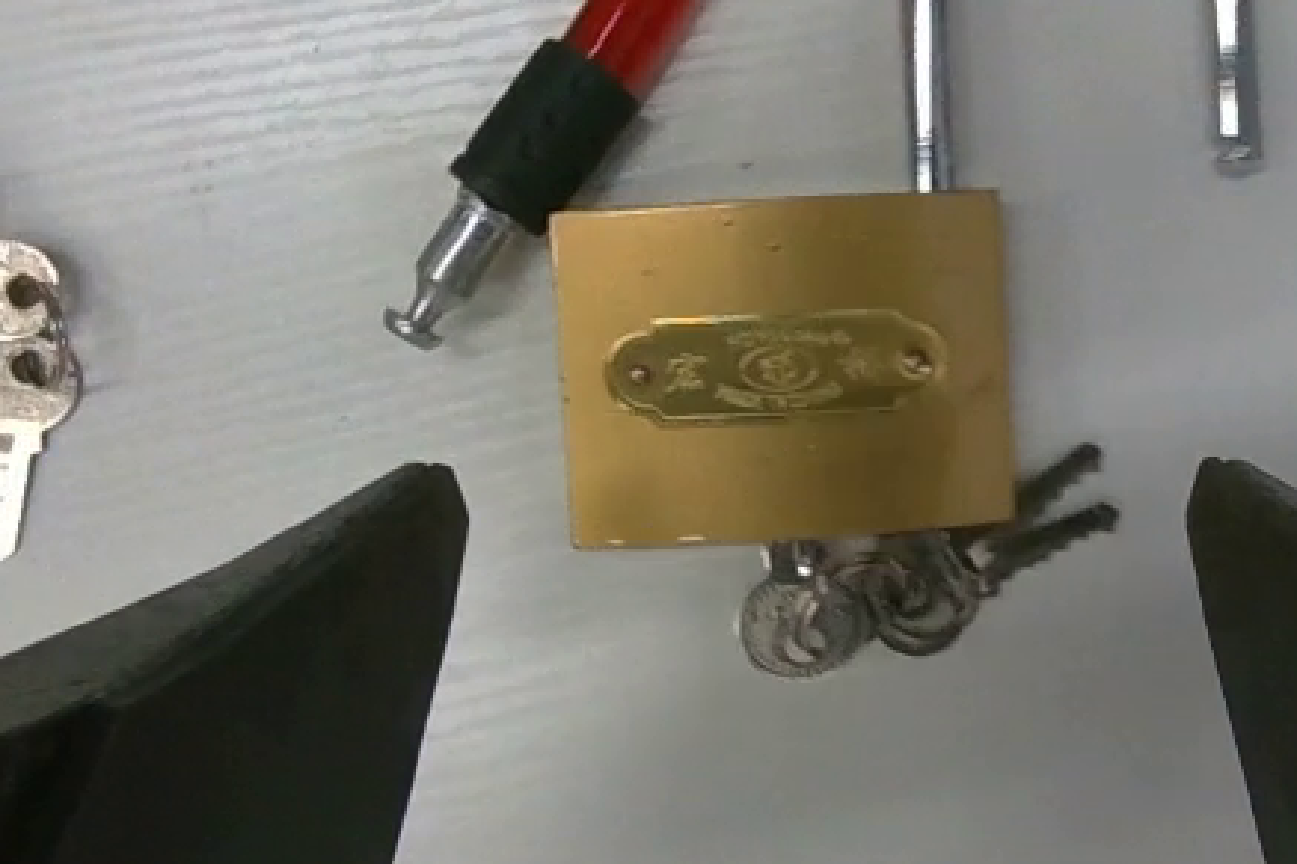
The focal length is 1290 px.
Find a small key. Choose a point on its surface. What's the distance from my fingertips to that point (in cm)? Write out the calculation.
Where the fingertips would meet: pixel (822, 487), depth ≈ 15.0 cm
Small key: pixel (7, 286), depth ≈ 19.0 cm
Ahead = object depth - fingertip depth = 19.0 - 15.0 = 4.0 cm
Right of the fingertips ≈ -12.2 cm
Down from the fingertips ≈ -2.5 cm
Straight-line distance = √(ahead² + right² + down²) = √(4.0² + (-12.2)² + (-2.5)²) = 13.1 cm
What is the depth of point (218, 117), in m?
0.20
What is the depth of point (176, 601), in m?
0.10
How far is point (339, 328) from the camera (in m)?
0.20
